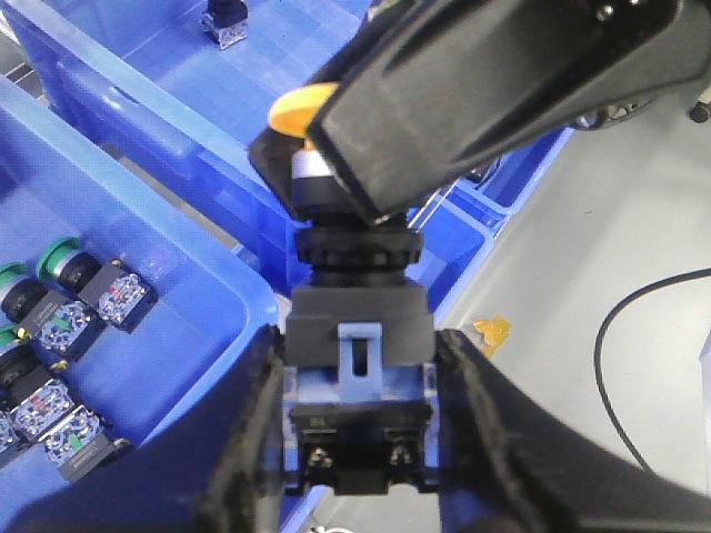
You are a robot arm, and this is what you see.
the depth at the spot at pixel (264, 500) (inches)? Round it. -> 4
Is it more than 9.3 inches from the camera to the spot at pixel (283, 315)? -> yes
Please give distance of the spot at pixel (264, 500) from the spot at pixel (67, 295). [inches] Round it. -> 14
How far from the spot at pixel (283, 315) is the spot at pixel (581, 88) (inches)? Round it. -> 14
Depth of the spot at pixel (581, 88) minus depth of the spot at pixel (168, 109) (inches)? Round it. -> -8
